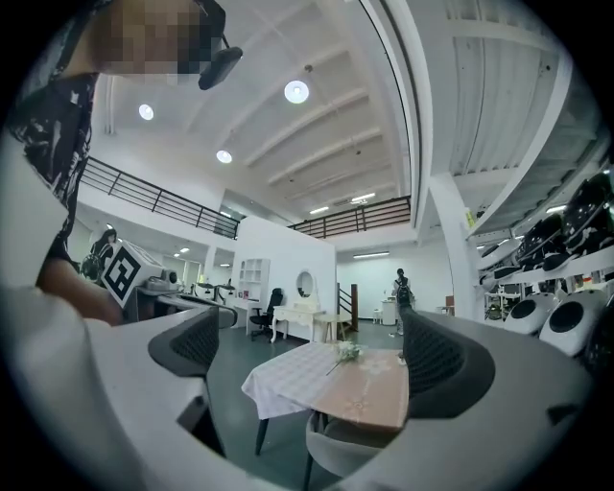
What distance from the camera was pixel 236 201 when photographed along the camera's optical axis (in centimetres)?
633.5

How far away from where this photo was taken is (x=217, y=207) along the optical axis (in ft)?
16.359

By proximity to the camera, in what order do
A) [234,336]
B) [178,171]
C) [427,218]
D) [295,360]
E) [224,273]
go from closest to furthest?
1. [295,360]
2. [427,218]
3. [234,336]
4. [178,171]
5. [224,273]

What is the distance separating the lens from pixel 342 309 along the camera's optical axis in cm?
414.5

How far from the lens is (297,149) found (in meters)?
5.164

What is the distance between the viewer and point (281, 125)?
13.793 feet

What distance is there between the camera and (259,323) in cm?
281.3

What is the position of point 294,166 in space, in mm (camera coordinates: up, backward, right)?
(3287, -5851, -491)

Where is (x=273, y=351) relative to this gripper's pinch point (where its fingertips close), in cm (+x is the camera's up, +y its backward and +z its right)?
(-187.2, -207.3, -54.8)

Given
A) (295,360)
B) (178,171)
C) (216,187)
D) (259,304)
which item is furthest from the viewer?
(216,187)

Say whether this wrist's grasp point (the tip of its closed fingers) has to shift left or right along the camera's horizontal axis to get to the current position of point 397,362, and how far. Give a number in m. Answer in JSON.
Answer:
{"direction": "right", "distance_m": 0.532}

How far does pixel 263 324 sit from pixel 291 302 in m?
0.780

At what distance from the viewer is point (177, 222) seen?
356.3 centimetres

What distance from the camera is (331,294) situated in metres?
2.670

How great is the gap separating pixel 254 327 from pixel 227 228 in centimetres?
390.4

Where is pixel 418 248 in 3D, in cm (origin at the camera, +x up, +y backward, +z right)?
(-21.1, -400.6, 366.5)

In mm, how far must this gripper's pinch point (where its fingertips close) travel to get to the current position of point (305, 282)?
3078

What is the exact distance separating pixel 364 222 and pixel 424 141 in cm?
323.1

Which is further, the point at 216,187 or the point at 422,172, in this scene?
the point at 216,187

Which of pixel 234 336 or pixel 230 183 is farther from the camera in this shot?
pixel 230 183

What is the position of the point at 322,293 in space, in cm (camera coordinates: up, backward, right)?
(-102.1, -276.7, 34.3)

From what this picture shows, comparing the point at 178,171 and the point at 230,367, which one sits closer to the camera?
the point at 230,367

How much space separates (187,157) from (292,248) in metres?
5.281

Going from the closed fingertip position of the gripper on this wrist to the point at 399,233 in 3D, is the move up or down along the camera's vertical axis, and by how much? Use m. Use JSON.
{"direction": "up", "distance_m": 0.291}

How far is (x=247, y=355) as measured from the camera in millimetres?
1905

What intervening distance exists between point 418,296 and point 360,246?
2.461m

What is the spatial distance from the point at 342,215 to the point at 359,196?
2916 mm
